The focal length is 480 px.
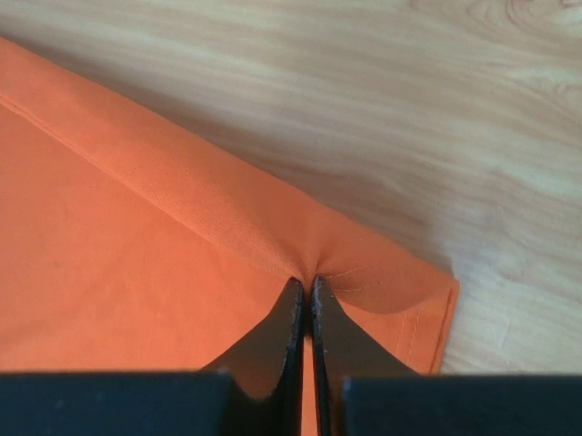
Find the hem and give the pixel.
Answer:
(368, 277)

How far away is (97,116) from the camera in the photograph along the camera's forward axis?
9.07 inches

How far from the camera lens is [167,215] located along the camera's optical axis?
241 millimetres

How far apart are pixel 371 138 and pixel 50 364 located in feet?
0.70

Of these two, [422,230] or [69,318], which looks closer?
[422,230]

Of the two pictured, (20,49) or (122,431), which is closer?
(122,431)

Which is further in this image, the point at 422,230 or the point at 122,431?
the point at 422,230

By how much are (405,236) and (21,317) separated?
21.4cm

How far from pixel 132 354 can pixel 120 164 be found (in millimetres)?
100

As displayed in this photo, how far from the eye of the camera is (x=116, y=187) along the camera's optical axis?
24.8cm

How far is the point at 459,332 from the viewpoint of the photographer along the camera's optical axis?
0.21 metres

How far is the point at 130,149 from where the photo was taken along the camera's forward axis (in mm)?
227

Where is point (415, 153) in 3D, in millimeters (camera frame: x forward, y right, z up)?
(210, 56, 29)

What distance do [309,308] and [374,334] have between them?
0.367 ft

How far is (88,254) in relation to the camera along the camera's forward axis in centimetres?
25.5

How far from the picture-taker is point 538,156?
19.8 centimetres

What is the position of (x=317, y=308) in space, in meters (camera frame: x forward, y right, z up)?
(0.111, 0.006, -0.021)

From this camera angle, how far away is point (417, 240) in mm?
214
